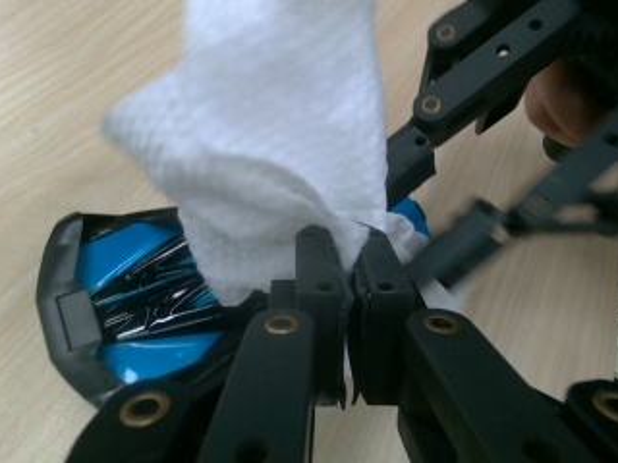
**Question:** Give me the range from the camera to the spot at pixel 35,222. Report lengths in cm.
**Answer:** 16.4 centimeters.

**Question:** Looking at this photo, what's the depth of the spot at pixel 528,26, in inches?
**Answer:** 4.7 inches.

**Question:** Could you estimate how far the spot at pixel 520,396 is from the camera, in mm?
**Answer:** 47 millimeters.

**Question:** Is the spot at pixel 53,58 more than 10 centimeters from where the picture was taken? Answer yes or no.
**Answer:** Yes.

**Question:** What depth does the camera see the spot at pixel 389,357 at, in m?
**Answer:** 0.066 meters.

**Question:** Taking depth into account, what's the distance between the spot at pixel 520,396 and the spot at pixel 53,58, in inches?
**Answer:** 9.6 inches.

